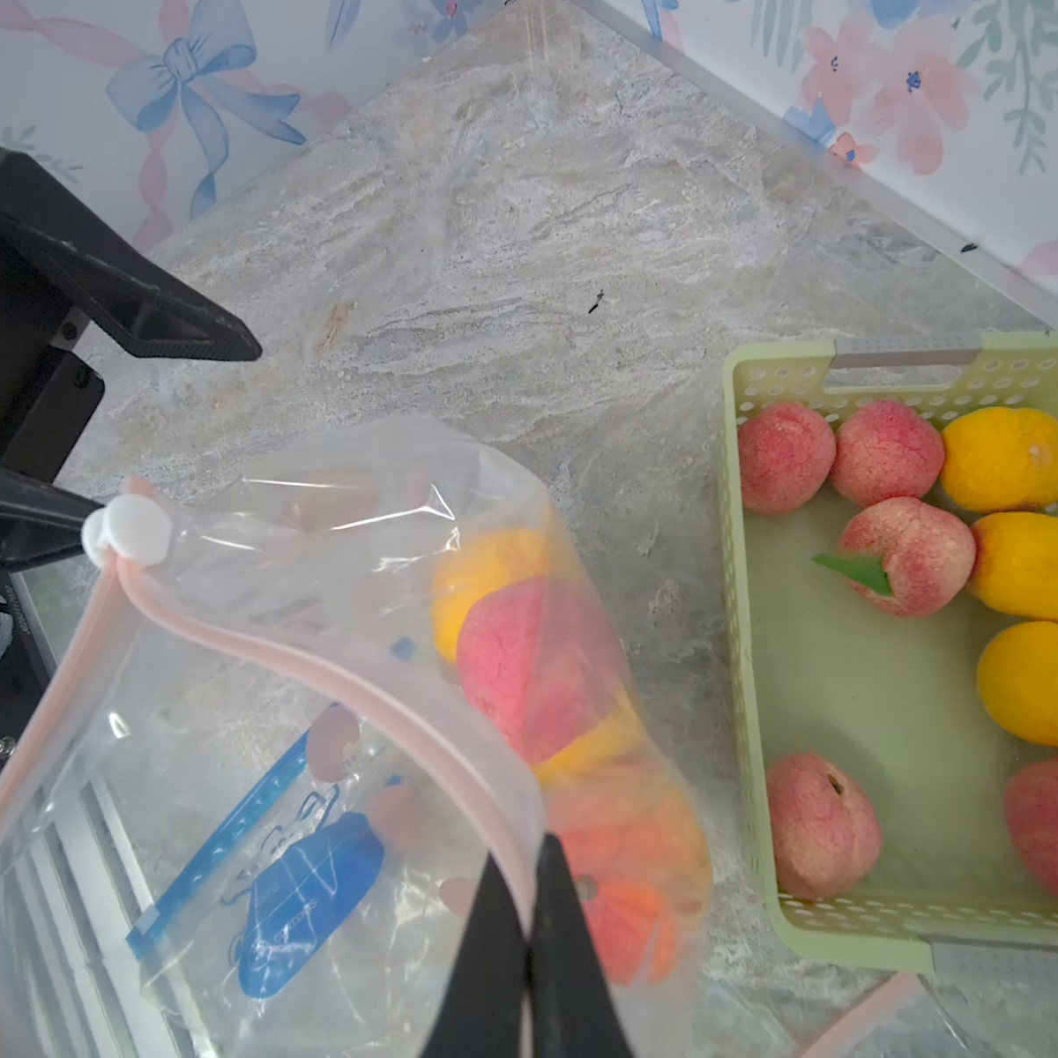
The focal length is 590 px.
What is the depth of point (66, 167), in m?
0.54
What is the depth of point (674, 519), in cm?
41.5
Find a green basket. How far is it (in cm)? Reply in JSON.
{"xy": [854, 685], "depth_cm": 36.4}
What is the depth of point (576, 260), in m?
0.50
